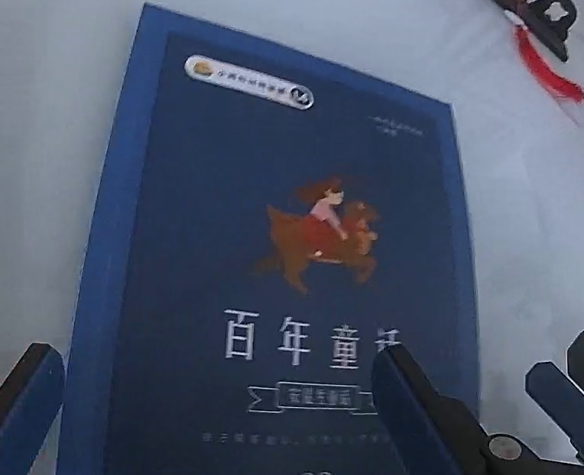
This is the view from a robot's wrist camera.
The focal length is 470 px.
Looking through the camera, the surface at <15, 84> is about 15 centimeters away.
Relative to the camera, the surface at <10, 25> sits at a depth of 15 centimeters.
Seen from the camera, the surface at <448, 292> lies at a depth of 20 centimeters.
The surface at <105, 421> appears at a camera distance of 12 centimeters.
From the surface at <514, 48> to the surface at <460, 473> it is 37 centimeters.
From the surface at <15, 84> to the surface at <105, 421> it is 12 centimeters.
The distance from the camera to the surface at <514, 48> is 34 centimeters.
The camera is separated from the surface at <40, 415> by 9 centimeters.
